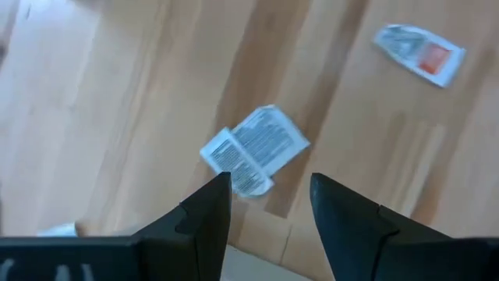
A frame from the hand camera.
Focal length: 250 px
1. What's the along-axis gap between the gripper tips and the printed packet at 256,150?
About 10.1 centimetres
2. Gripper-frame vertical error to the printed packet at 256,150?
Down by 2.3 centimetres
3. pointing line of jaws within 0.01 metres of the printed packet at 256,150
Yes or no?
No
